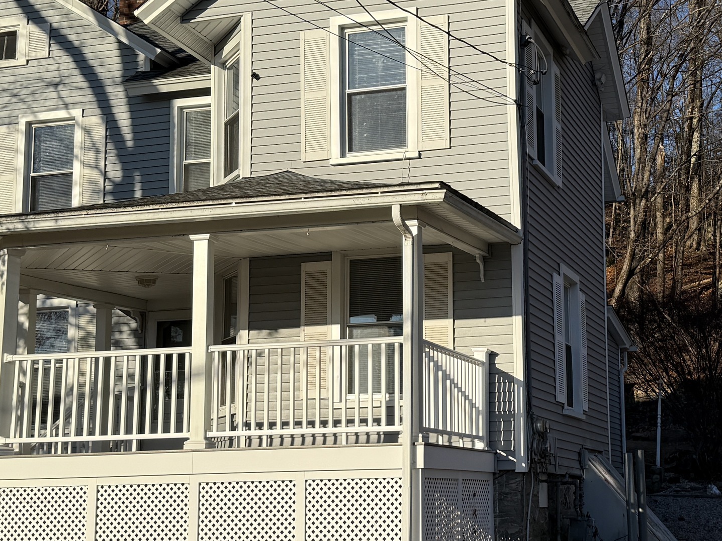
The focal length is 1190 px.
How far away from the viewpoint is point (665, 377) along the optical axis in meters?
23.1

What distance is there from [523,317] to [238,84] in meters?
4.98

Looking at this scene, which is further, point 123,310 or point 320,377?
point 123,310

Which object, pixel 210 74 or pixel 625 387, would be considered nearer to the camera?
pixel 210 74

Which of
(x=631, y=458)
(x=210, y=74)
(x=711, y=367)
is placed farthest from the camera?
(x=711, y=367)

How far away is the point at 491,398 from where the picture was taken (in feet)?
39.4

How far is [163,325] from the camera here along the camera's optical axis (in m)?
16.8

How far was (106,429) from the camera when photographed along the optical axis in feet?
38.5

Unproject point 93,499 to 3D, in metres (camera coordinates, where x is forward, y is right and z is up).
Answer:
(11.25, -2.45, -2.12)

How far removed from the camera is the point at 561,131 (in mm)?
15459

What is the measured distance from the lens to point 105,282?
15248 millimetres

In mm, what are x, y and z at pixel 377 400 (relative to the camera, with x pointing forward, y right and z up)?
(12809, 189, -1400)

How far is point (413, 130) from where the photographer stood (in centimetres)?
1368

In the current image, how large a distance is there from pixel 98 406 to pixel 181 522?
1.34 m

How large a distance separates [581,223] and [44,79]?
8019mm

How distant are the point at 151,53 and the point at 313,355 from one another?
6.03 meters

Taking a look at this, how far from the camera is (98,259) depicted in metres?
13.7

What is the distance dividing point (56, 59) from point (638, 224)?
13.2 m

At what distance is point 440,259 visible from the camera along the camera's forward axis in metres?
13.4

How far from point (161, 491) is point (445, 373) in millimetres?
2816

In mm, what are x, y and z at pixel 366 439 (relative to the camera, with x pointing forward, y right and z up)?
(11927, 65, -1697)

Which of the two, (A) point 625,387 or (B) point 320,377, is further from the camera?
(A) point 625,387

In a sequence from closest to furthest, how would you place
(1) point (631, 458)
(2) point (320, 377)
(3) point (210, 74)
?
1. (2) point (320, 377)
2. (1) point (631, 458)
3. (3) point (210, 74)
